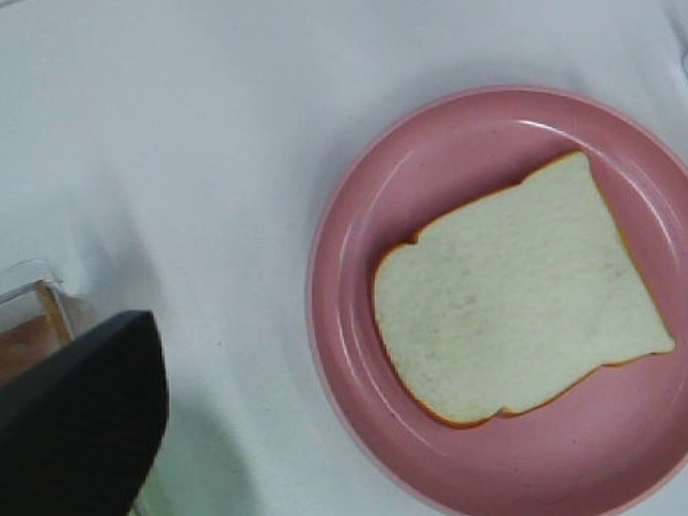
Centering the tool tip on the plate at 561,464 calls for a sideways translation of 6 centimetres to the right.
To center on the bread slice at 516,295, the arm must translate right.
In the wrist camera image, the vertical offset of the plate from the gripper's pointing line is 19 centimetres down.
